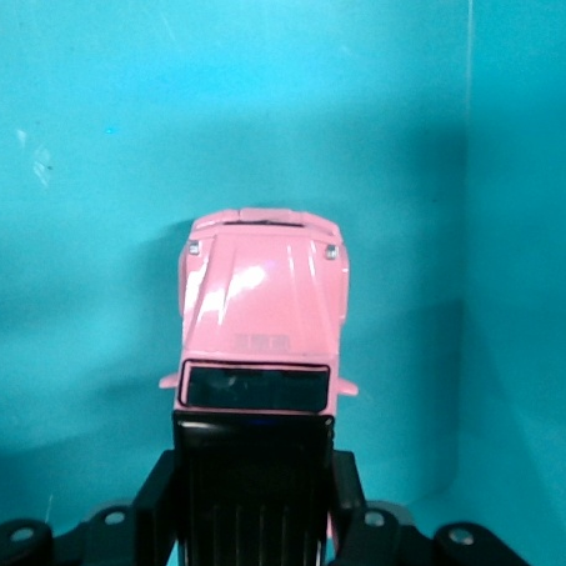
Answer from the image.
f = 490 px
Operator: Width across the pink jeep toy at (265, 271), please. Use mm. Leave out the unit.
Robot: 51
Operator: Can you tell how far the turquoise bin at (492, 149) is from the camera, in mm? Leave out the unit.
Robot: 175
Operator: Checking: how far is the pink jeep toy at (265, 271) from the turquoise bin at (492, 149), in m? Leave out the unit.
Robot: 0.10
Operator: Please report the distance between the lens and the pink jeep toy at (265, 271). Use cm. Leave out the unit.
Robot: 15
